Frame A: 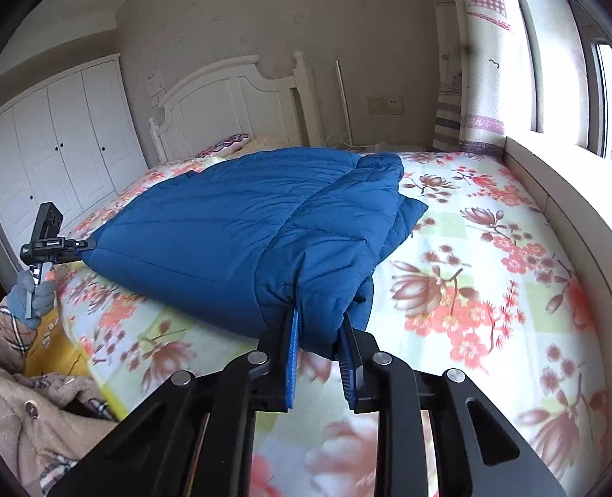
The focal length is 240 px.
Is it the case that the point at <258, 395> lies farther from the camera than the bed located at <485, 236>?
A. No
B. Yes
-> A
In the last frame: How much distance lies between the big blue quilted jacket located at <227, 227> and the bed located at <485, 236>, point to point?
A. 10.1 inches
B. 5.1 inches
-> A
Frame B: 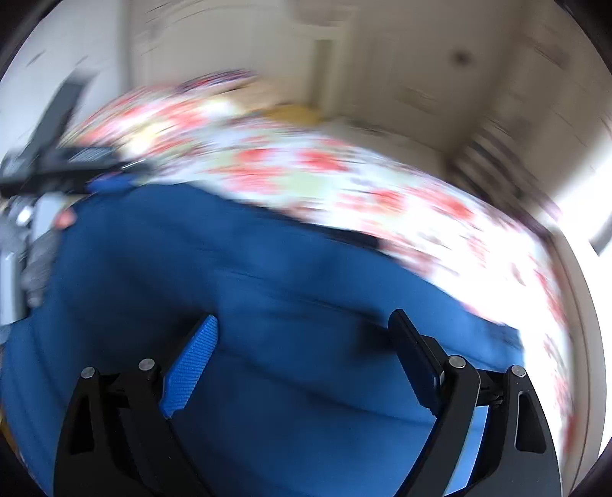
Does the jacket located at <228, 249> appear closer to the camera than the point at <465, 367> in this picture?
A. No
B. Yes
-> A
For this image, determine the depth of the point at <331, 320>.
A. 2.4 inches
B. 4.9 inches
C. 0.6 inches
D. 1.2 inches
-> B
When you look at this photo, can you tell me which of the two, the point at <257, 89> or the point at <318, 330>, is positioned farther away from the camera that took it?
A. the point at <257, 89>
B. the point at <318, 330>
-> A
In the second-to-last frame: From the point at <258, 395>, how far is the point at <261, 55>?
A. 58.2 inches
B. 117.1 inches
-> A
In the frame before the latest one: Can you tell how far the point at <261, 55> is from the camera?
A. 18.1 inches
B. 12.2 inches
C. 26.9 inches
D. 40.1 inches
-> D
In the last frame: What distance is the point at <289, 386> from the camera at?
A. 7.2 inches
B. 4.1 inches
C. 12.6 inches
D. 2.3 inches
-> B
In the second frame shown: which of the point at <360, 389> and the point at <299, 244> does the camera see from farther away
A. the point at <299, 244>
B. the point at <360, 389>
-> A
